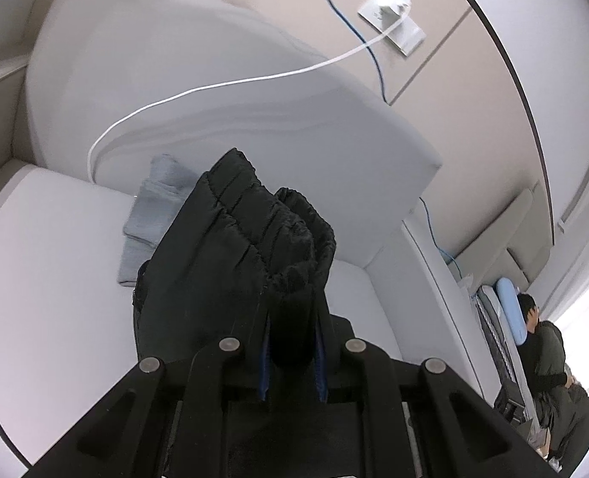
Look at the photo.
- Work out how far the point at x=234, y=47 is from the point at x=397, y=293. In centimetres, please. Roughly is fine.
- About 82 centimeters.
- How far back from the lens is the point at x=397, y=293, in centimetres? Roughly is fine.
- About 79 centimeters.
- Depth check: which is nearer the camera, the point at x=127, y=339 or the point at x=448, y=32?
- The point at x=127, y=339.
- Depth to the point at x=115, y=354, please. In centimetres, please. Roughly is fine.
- About 34 centimeters.
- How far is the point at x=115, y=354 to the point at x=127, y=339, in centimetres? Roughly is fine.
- About 4 centimeters.
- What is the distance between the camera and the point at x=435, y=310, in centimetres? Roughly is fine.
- About 66 centimeters.
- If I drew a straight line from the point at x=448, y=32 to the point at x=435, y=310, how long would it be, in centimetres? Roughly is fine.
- About 93 centimeters.
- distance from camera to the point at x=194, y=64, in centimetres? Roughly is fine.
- About 45 centimeters.
